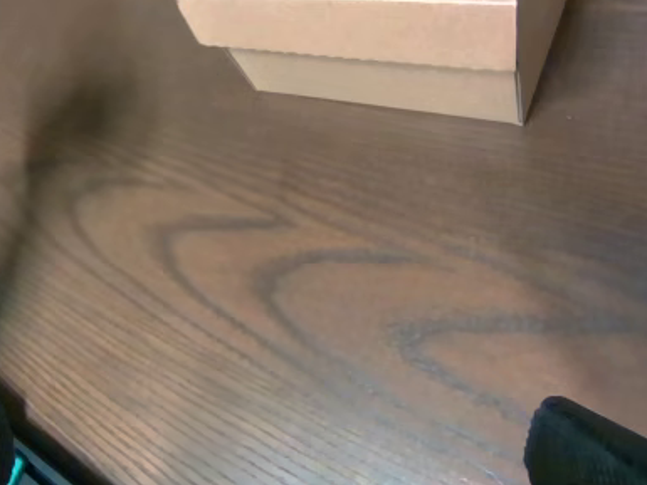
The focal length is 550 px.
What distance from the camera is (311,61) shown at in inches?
13.54

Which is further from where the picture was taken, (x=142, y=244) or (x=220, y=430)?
(x=142, y=244)

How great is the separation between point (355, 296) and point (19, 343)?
0.903ft

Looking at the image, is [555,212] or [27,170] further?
[27,170]

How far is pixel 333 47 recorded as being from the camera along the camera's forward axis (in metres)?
0.304

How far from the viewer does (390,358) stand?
1.008 ft

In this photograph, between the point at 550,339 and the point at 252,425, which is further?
the point at 252,425

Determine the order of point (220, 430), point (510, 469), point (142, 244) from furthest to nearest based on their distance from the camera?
point (142, 244), point (220, 430), point (510, 469)

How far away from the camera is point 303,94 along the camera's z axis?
0.393m

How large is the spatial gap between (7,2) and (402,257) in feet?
1.873

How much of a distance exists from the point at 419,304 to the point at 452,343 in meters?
0.028

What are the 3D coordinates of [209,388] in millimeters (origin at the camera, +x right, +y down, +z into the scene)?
(-72, 92, 339)

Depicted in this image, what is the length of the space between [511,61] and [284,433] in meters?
0.229

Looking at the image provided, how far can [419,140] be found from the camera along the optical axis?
13.74 inches

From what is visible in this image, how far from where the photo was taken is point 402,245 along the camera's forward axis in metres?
0.329

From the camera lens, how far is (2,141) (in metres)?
0.506

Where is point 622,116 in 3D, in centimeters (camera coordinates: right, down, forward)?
(16.1, -6.8, 31.1)

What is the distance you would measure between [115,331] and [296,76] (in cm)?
22.1

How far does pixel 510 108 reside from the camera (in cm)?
31.7

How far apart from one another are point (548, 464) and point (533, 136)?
0.265 metres

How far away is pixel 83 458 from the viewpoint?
1.154ft

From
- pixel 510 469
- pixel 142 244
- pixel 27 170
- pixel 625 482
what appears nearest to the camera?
pixel 625 482

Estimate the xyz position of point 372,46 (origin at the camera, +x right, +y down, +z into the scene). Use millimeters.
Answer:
(25, -104, 291)
